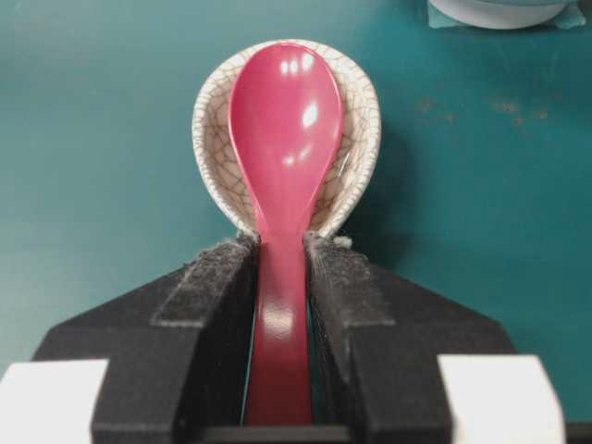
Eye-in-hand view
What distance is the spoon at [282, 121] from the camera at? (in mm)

197 millimeters.

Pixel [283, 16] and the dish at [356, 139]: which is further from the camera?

Pixel [283, 16] lies farther out.

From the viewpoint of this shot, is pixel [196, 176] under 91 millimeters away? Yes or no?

No

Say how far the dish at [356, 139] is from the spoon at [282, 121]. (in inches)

Roughly 1.0 inches in a straight line.

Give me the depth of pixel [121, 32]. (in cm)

The depth is 27.5 centimeters.

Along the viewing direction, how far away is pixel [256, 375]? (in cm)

I'd say 14.7 centimeters.

